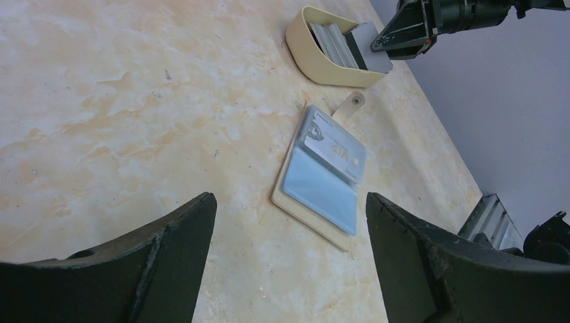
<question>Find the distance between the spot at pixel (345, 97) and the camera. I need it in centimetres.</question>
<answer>Somewhere near 43 centimetres.</answer>
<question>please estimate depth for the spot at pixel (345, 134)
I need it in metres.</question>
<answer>It's 0.36 metres away.</answer>
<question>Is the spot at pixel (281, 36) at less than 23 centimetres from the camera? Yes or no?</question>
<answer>No</answer>
